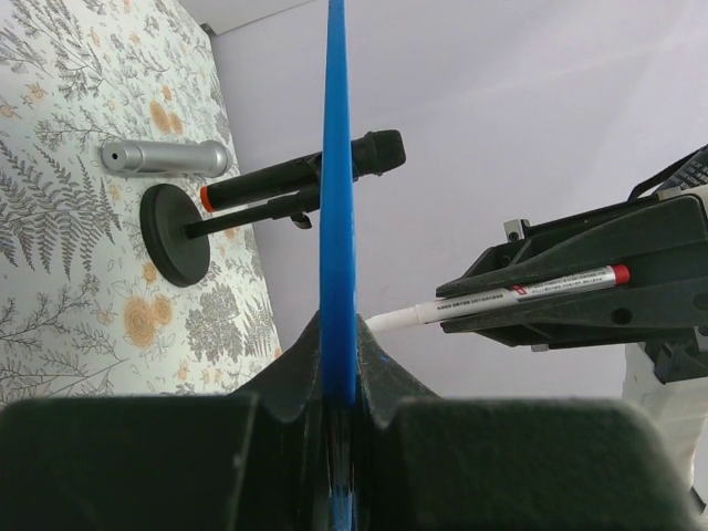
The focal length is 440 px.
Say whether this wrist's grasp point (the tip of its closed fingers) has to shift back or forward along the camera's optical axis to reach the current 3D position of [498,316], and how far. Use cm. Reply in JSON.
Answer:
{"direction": "forward", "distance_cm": 4.5}

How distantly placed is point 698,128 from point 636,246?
710mm

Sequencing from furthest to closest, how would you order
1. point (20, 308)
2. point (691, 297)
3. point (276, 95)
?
point (276, 95) → point (20, 308) → point (691, 297)

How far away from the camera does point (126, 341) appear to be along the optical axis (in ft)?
1.19

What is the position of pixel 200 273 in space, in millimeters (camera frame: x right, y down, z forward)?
(-165, 5, 494)

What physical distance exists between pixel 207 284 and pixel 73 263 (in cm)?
21.5

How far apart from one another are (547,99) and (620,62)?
0.13 meters

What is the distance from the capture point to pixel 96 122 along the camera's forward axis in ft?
1.29

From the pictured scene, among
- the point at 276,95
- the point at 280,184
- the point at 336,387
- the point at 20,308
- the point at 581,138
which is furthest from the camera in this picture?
the point at 276,95

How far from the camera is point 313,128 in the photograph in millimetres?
800

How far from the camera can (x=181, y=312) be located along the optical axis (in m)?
0.46

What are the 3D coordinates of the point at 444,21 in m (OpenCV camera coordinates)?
(0.174, -0.437, 0.757)

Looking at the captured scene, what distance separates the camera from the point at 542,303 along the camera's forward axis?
0.647ft

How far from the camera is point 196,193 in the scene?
0.56 m

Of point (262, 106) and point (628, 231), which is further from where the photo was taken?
point (262, 106)

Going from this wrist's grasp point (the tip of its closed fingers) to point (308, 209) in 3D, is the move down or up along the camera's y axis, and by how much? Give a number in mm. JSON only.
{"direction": "up", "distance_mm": 81}

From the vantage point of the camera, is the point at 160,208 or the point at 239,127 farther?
the point at 239,127

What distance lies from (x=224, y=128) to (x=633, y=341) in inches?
26.83

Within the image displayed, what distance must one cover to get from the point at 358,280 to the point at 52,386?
1.811 feet

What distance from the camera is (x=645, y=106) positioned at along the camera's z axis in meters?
0.71

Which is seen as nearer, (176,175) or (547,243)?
(547,243)

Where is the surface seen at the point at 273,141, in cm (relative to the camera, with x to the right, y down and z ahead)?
(-13.3, -23.8, 80.3)

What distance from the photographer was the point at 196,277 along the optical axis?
0.48 meters

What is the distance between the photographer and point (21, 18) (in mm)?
333

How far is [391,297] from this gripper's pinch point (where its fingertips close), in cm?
63.6

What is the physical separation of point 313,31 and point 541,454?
0.89 metres

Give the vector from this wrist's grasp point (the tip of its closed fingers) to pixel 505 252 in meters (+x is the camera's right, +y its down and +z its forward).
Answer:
(0.093, -0.028, 0.098)
